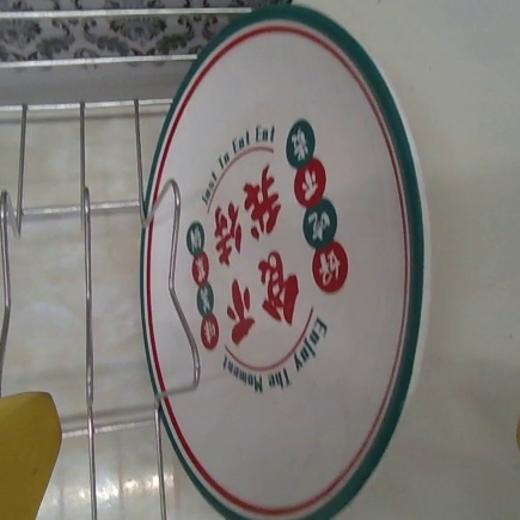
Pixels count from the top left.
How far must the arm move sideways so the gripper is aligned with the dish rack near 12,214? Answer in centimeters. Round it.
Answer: 15 cm left.
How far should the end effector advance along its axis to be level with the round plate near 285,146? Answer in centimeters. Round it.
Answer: 9 cm.
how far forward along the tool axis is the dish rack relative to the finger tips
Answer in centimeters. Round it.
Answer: 17 cm.
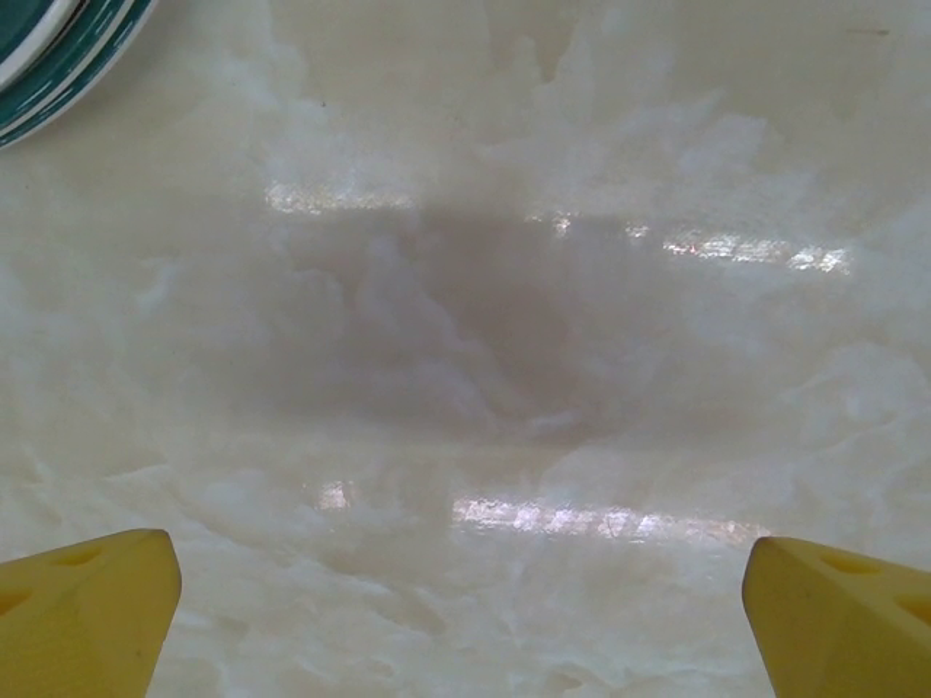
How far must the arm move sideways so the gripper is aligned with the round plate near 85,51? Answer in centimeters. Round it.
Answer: 7 cm left.
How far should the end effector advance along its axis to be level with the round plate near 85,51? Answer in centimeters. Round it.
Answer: 5 cm.
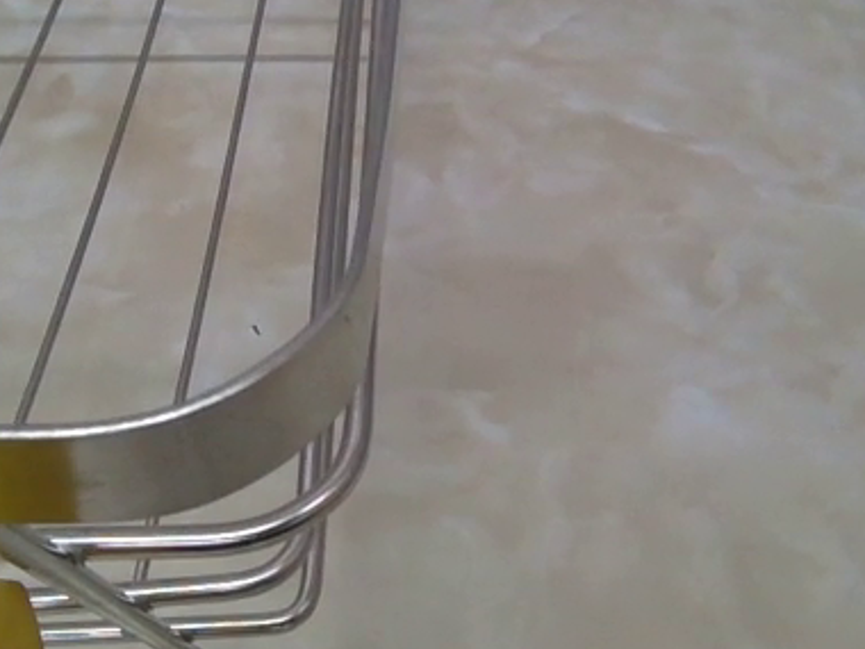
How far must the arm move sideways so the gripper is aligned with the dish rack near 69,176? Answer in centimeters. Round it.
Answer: 12 cm left.
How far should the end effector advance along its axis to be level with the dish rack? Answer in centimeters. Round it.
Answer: 17 cm.
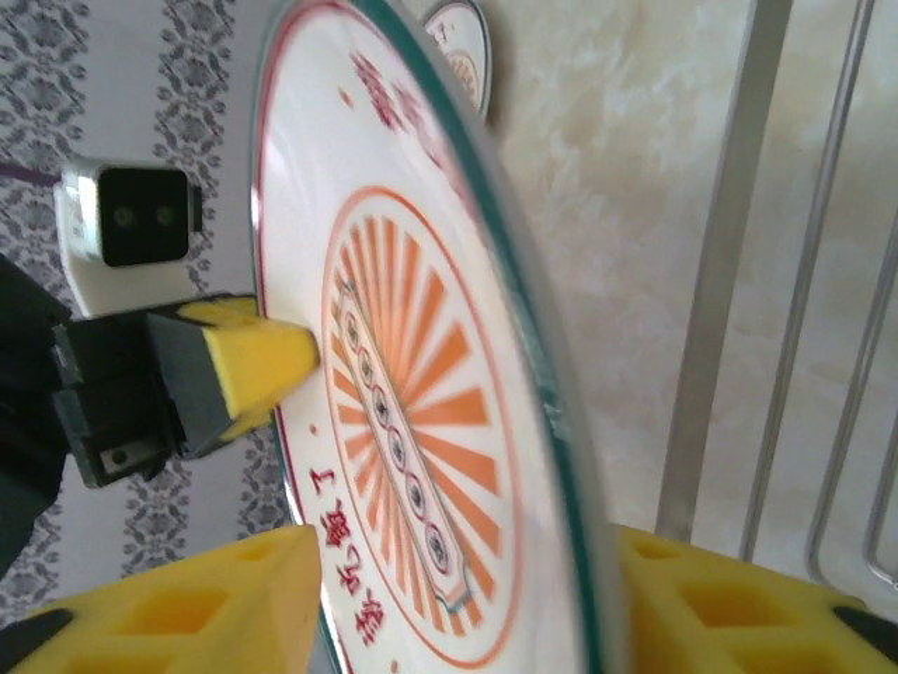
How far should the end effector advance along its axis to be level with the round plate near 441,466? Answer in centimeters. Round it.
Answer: 3 cm.
